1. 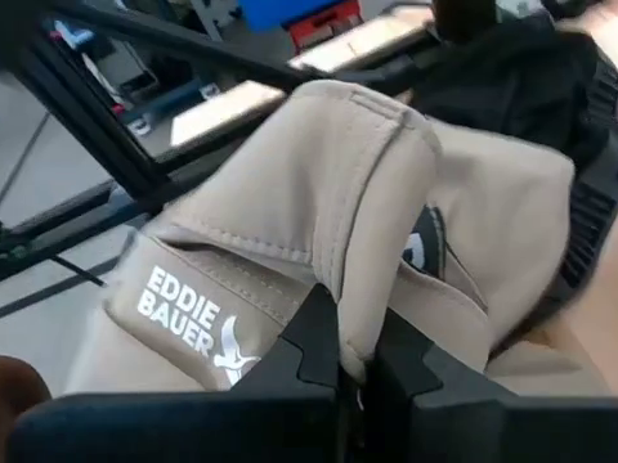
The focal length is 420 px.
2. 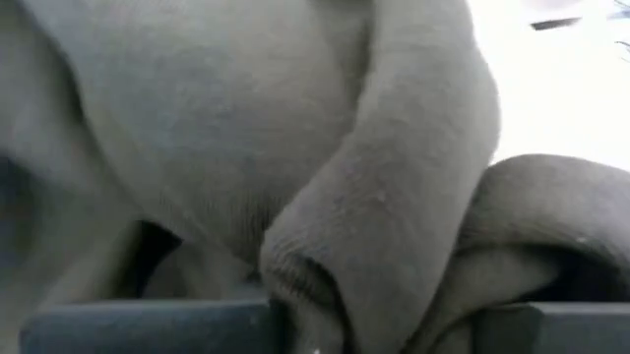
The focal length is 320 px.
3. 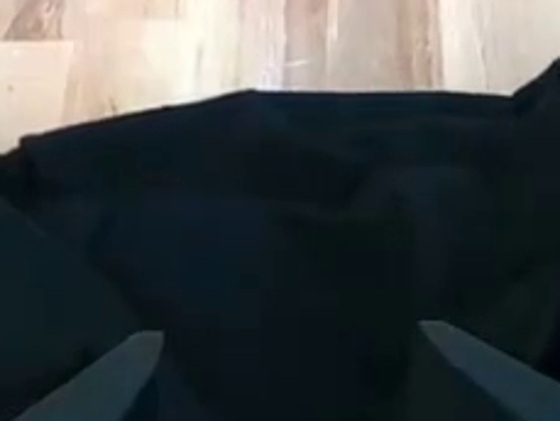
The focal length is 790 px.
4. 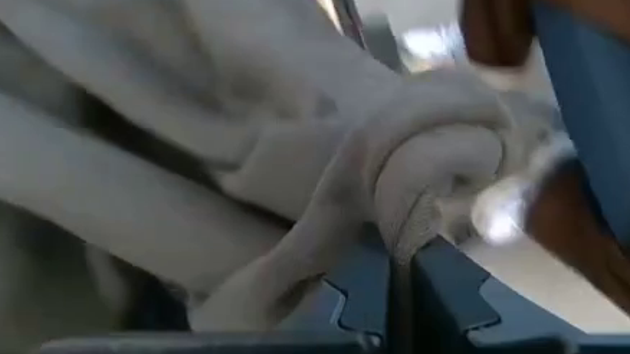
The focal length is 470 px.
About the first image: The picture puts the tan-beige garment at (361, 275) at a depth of 3 in.
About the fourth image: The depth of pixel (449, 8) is 51 in.
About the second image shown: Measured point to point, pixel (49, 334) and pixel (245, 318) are 1 in apart.
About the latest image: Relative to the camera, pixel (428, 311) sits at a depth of 3 in.
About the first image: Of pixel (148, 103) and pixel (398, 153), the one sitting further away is pixel (148, 103).
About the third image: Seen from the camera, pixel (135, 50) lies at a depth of 11 in.
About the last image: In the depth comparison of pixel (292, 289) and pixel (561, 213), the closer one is pixel (292, 289).
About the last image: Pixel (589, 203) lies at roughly 30 in from the camera.
